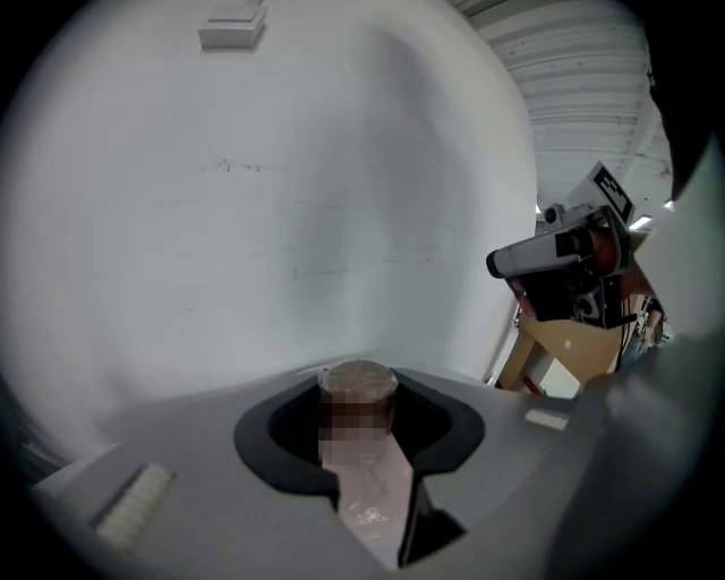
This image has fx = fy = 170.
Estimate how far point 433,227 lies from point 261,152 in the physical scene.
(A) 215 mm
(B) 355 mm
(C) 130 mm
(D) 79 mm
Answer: (B)
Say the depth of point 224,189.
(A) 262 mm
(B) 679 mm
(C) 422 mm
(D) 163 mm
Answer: (D)
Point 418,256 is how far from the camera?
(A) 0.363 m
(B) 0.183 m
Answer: (A)
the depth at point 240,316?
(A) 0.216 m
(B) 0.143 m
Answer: (A)
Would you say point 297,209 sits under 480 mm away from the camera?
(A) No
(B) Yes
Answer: (B)
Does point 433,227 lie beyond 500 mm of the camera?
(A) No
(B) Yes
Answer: (A)
